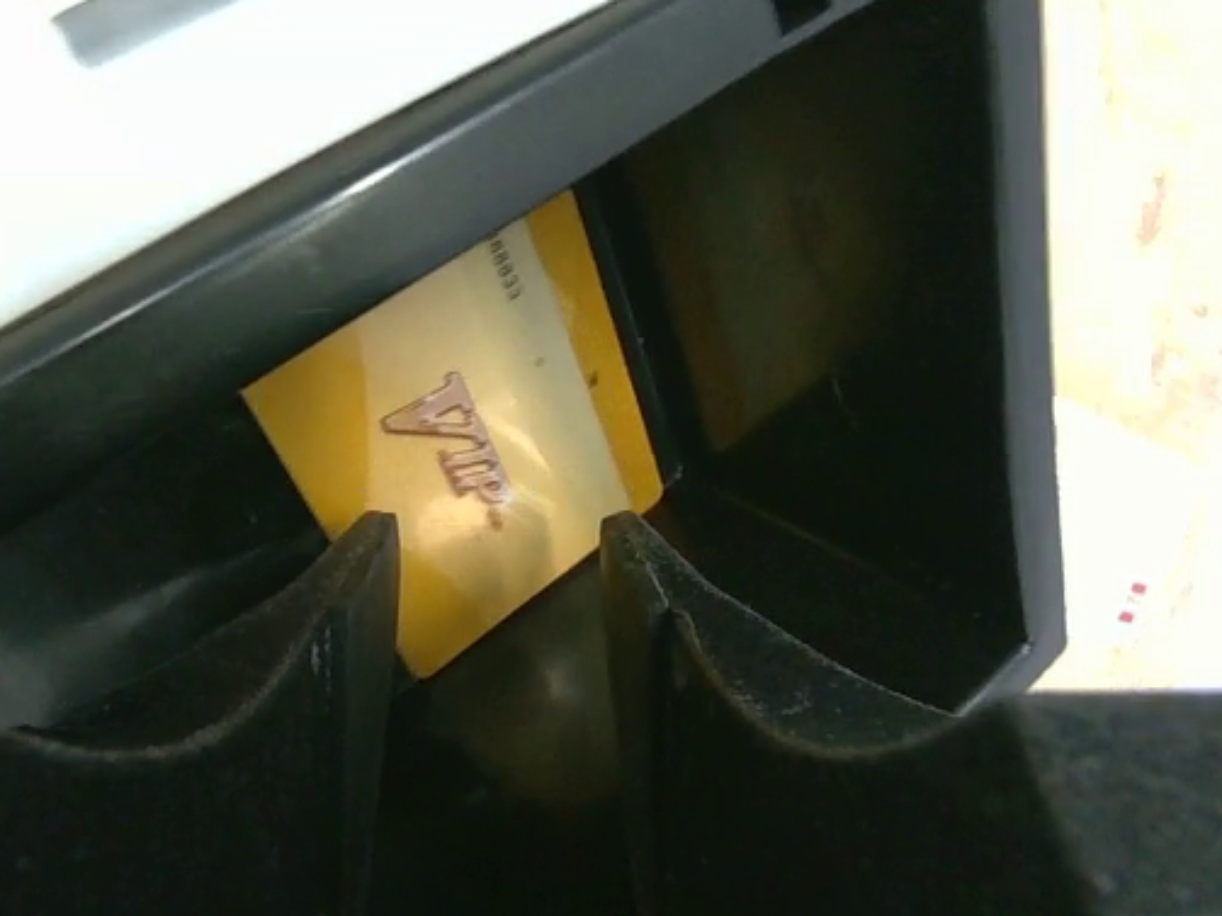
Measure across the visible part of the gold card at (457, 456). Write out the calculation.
Physical size ≈ 6.3 cm
Edges: (332, 534), (621, 355)
Apparent size = √((621 − 332)² + (534 − 355)²) = 340 px
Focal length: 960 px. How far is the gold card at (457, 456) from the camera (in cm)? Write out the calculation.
Depth = focal length × physical size / apparent size = 960 × 6.3 / 340 = 17.8 cm
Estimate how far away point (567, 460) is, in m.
0.179
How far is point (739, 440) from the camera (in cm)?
17.9
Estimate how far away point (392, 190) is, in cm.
6.6
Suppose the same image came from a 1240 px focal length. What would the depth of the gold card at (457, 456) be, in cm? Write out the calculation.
Depth = focal length × physical size / apparent size = 1240 × 6.3 / 340 = 23.0 cm
